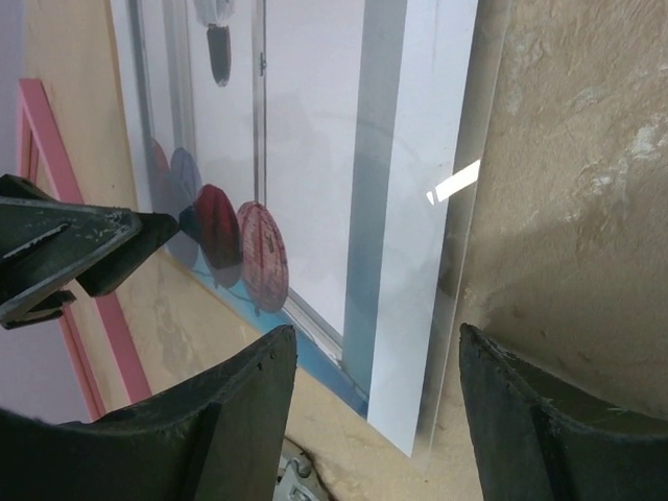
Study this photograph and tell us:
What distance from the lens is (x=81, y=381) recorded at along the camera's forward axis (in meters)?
0.764

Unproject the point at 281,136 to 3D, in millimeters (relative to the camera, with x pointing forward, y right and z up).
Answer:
(207, -23, 51)

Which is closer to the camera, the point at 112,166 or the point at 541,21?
the point at 541,21

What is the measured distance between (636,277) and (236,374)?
0.100 m

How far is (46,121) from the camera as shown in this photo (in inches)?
21.72

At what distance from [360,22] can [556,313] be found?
0.115 metres

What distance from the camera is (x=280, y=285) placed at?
0.782 feet

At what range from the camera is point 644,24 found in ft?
0.311

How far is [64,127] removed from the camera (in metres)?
0.529

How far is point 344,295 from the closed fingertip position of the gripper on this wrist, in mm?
51

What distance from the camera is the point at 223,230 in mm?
273

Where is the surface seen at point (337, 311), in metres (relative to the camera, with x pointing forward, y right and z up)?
(0.204, 0.002, -0.027)

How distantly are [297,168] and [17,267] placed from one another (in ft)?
0.551

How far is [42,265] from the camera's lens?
259mm

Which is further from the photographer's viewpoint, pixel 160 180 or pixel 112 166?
pixel 112 166

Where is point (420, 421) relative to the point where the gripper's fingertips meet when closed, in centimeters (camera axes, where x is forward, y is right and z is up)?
(3.6, 2.2, -4.2)

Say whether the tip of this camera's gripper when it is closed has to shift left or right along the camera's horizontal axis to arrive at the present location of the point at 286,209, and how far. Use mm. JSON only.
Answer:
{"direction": "left", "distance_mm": 35}

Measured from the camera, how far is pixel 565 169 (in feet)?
0.379

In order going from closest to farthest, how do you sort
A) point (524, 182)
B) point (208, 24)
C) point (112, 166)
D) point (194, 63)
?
point (524, 182) → point (208, 24) → point (194, 63) → point (112, 166)

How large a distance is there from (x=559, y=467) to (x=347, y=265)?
0.444 ft

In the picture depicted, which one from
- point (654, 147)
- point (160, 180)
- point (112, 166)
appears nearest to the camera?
point (654, 147)

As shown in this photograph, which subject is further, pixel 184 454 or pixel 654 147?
pixel 654 147

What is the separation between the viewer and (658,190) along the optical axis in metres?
0.099

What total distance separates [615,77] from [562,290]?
0.057 m

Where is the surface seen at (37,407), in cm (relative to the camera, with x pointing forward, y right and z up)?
(79.2, -48.7, -26.0)

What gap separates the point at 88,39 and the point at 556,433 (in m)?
0.452

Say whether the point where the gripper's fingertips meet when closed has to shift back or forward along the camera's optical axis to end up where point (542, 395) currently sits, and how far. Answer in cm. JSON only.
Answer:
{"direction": "back", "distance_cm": 6.6}
